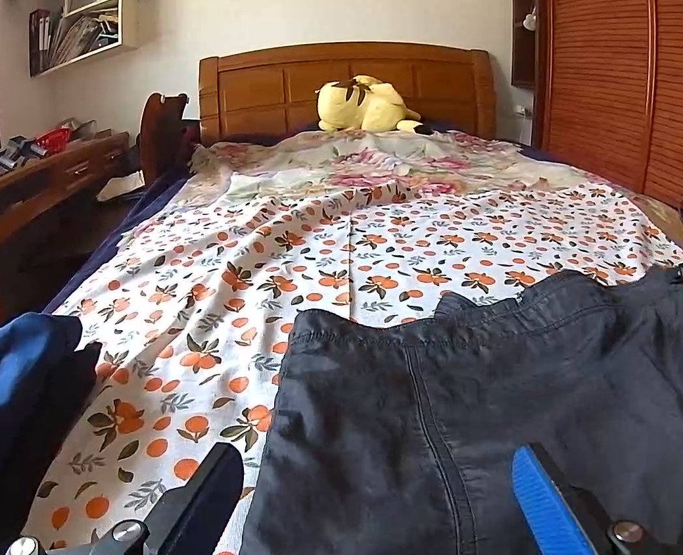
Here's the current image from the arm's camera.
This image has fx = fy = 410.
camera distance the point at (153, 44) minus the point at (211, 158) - 0.7 ft
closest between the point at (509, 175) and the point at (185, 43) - the point at (509, 175)
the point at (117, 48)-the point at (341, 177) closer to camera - the point at (341, 177)
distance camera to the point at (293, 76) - 5.5 ft
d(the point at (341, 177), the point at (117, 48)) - 4.5 ft
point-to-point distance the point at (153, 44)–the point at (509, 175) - 5.6 ft
